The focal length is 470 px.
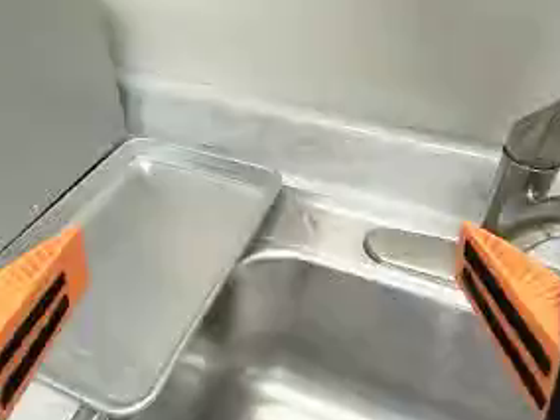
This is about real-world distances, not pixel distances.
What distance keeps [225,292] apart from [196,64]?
0.297 m

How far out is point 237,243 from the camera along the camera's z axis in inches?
21.82

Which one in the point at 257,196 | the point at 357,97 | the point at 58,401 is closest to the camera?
the point at 58,401

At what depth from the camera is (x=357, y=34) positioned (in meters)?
0.507

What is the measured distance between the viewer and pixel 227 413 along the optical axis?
604mm

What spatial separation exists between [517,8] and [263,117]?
31.1 cm

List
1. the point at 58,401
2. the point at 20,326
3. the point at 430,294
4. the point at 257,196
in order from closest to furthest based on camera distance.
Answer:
the point at 20,326 → the point at 58,401 → the point at 430,294 → the point at 257,196

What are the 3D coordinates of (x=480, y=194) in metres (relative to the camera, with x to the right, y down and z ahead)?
(0.234, -0.020, 0.561)

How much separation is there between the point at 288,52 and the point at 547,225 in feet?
1.083

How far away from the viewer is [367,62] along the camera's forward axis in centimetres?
52.6

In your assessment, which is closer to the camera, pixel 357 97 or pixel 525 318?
pixel 525 318

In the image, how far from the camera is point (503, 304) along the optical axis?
0.154 m

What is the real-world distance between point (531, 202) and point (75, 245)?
1.226 feet

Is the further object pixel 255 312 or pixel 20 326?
pixel 255 312

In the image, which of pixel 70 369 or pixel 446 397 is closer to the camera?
pixel 70 369

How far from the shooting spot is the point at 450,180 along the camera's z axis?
0.564m

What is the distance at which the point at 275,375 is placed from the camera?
2.088ft

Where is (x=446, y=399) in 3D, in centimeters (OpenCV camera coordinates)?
(18.8, 21.0, 57.9)

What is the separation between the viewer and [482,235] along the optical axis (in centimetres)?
17.0

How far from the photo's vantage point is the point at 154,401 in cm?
41.9

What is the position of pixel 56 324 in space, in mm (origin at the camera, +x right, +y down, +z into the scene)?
(-76, 38, 166)

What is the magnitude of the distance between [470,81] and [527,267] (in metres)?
0.400

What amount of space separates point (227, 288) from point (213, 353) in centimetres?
7.6
